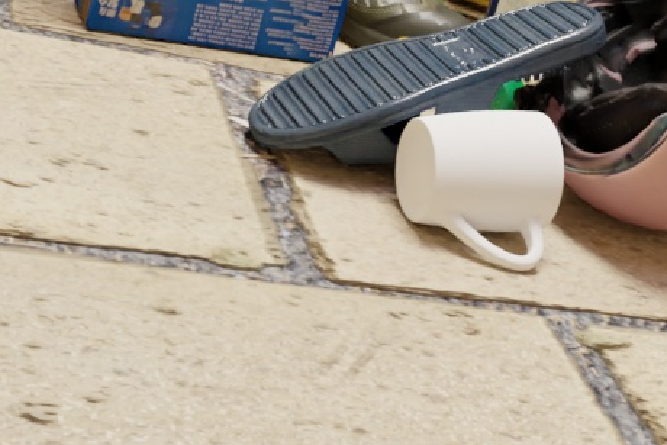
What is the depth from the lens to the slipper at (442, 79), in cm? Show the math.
Opposite edges: (248, 133), (601, 47)
Real size across the line of sight ≈ 25.7 cm
Size in pixels = √((601 − 248)² + (133 − 47)²) = 363 px
Focal length ≈ 1330 px
Depth = focal length × real size / size in pixels = 1330 × 25.7 / 363 = 94.2 cm
